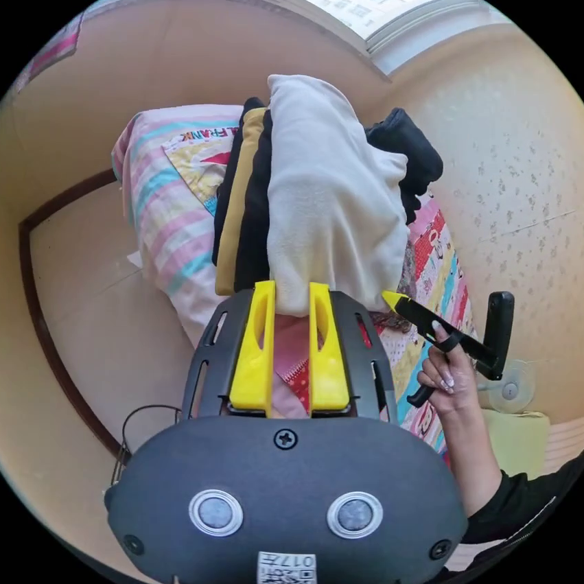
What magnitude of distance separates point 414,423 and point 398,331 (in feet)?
1.358

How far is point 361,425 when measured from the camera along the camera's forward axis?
49 millimetres

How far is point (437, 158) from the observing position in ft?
1.568

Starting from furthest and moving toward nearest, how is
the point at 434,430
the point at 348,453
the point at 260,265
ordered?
the point at 434,430 → the point at 260,265 → the point at 348,453

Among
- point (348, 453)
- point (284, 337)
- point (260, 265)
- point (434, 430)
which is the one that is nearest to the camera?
point (348, 453)

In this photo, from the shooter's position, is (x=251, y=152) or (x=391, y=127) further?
(x=391, y=127)

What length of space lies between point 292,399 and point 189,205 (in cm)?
40.7

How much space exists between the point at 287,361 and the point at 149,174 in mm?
450

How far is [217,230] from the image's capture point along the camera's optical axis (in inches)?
12.18

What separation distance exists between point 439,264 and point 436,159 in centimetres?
66.7

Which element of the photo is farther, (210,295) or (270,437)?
(210,295)

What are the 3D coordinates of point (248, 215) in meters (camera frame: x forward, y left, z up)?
(0.243, 0.058, 0.102)

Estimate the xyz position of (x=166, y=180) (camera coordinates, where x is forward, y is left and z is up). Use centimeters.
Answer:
(29.0, 24.3, 21.4)

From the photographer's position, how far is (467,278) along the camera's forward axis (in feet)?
4.298

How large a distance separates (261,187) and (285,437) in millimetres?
267

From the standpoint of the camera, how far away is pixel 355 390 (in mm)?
66

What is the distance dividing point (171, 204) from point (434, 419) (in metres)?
1.270

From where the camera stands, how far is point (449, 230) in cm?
127.4

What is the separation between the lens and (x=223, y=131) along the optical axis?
339mm

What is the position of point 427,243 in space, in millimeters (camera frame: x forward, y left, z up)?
(894, -741, 261)

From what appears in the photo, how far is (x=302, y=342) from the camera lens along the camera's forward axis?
34.8cm

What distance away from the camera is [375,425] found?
49 millimetres

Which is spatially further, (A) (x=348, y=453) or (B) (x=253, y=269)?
(B) (x=253, y=269)
